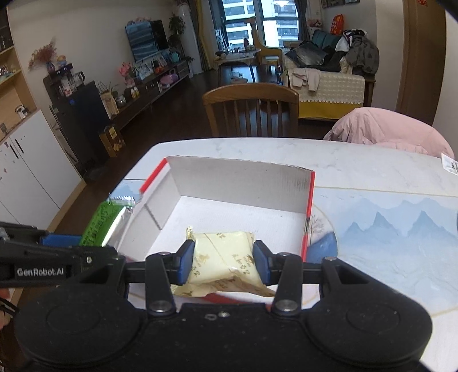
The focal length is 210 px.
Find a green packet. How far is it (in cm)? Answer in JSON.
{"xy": [106, 220], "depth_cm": 19.2}
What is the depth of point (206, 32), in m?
3.727
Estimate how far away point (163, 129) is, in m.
2.462
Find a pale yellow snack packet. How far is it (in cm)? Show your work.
Position in the image: (221, 257)
Edges: (222, 232), (222, 291)
Size in pixels = 291 - 232 = 59 px
Physical size ~ 4.1 cm
Distance = focal length * physical size / size in pixels = 210 * 4.1 / 59 = 14.6 cm
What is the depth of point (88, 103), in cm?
180.3
